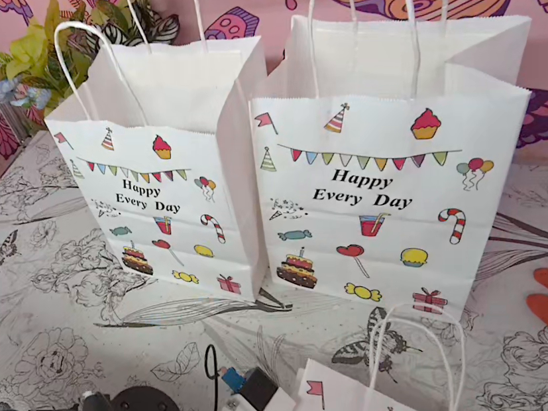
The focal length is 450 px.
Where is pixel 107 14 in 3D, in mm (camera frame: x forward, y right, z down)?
(601, -234, -248)

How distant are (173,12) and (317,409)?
55.7 centimetres

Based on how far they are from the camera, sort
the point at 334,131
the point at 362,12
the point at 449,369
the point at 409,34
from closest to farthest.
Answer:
the point at 334,131 → the point at 409,34 → the point at 449,369 → the point at 362,12

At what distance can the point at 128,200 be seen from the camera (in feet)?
1.652

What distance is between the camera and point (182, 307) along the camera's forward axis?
594mm

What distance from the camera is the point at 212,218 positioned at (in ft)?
1.578

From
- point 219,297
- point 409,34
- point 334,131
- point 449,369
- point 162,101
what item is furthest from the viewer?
point 219,297

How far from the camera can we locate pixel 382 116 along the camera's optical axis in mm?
409

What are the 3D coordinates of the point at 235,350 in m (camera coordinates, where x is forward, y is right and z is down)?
(0.549, -0.050, 0.167)

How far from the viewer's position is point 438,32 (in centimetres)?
45.9

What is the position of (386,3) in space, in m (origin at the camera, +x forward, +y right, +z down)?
(0.634, 0.128, -0.233)

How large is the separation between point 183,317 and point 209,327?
0.130ft

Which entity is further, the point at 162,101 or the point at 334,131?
the point at 162,101

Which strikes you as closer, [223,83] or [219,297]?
[223,83]

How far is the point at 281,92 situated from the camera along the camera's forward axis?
46.4 cm

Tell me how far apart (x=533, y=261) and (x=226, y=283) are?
348 mm

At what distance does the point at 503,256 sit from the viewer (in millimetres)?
611

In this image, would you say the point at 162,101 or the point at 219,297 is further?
the point at 219,297

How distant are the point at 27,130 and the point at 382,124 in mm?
851

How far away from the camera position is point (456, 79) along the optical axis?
1.380 feet

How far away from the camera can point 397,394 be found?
0.508 m

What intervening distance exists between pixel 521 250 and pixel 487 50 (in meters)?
0.267

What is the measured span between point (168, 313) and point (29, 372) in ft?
0.690
